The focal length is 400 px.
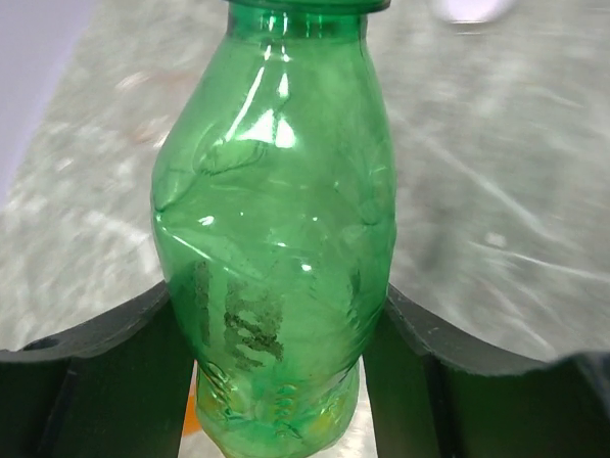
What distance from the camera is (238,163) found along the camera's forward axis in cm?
7.5

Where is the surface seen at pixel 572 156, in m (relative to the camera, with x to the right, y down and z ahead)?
(0.179, -0.048, 0.268)

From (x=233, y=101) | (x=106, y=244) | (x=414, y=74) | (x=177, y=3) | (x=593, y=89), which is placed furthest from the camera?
(x=177, y=3)

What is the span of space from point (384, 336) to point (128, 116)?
248 mm

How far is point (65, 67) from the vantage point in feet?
1.724

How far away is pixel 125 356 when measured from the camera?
0.109 feet

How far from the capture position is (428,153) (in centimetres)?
30.7

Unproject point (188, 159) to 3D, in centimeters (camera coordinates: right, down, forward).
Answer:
(-2.3, -1.4, 7.8)

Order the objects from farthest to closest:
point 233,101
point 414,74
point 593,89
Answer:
point 414,74, point 593,89, point 233,101

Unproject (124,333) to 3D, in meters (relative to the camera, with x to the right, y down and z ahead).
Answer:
(-0.037, 0.021, 0.080)

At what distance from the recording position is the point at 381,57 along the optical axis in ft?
1.116

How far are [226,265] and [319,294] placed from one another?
0.019 meters

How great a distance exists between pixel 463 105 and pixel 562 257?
0.423 feet

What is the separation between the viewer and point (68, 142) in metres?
0.490

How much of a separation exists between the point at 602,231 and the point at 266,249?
263 mm

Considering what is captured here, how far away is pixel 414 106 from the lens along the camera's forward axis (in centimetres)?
31.9

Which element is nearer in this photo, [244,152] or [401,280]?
[244,152]

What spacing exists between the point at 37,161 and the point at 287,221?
1.840 ft

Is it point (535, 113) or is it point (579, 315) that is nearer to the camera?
point (579, 315)

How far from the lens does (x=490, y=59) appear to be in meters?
0.302

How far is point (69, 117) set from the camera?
1.641ft

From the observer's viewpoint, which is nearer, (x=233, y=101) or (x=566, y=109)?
(x=233, y=101)

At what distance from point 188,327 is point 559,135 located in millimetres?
286
